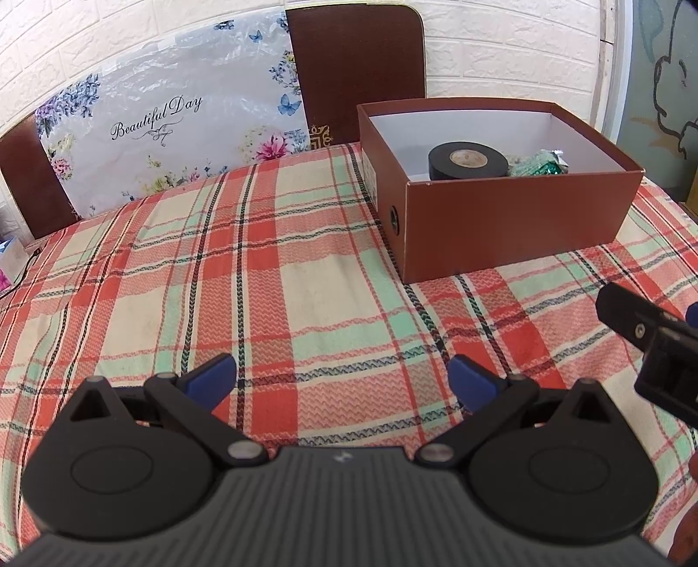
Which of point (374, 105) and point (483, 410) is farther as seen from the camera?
point (374, 105)

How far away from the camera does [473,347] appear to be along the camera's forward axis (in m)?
0.223

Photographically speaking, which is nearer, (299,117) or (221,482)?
(221,482)

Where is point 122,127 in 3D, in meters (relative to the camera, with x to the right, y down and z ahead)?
(-0.347, -0.247, 0.396)

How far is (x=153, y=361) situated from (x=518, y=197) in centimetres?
32.5

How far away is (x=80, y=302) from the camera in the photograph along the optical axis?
0.993 ft

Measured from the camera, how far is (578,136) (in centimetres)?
29.6

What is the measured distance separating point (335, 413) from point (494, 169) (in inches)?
9.22

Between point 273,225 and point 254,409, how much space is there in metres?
0.212

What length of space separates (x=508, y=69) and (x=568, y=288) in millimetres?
466

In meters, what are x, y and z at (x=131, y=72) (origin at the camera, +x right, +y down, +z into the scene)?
(-0.315, -0.316, 0.344)

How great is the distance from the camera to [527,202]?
0.221 meters

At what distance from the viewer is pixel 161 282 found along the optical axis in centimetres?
30.8

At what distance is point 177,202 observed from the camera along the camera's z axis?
0.427 meters

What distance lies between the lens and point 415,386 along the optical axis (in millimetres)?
211

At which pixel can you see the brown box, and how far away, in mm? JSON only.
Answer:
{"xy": [515, 219], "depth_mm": 234}

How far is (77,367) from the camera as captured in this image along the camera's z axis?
24.1 cm

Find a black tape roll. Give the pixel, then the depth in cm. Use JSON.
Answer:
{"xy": [468, 161], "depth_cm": 26.1}

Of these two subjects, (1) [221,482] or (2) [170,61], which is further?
(2) [170,61]
